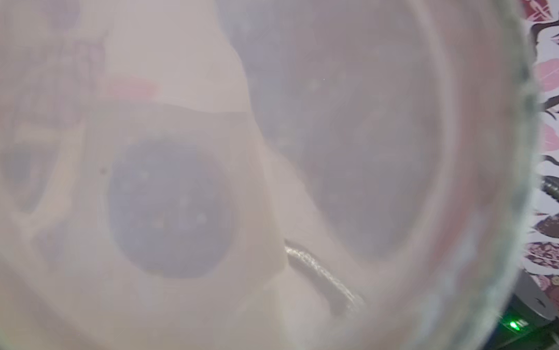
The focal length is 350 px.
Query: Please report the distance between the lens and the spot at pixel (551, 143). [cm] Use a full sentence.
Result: The range from the camera to the spot at pixel (551, 143) is 65.6 cm.
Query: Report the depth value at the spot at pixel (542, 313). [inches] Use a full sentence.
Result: From the lens, the spot at pixel (542, 313) is about 10.5 in away.
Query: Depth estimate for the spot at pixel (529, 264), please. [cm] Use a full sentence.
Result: In this image, the depth of the spot at pixel (529, 264) is roughly 69.7 cm.
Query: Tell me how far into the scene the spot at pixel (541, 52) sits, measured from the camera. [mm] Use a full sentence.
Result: The distance from the camera to the spot at pixel (541, 52) is 643 mm.
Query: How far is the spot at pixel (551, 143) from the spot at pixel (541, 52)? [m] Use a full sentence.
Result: The actual distance between the spot at pixel (551, 143) and the spot at pixel (541, 52) is close to 0.135 m.
